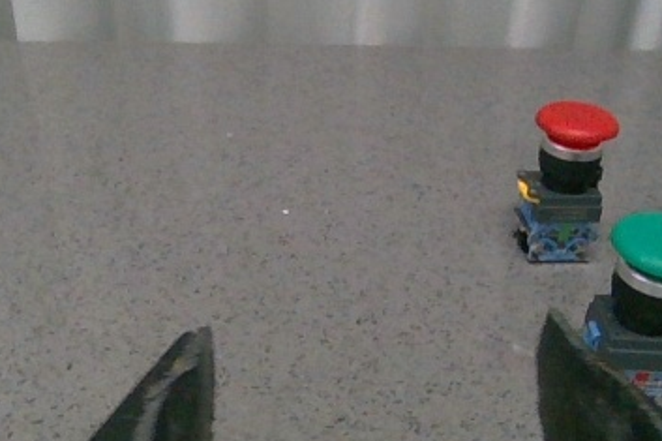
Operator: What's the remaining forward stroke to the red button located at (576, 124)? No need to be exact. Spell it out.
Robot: two hundred forty-one millimetres
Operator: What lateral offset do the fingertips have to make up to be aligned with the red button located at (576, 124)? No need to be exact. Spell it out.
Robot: right: one hundred twenty-four millimetres
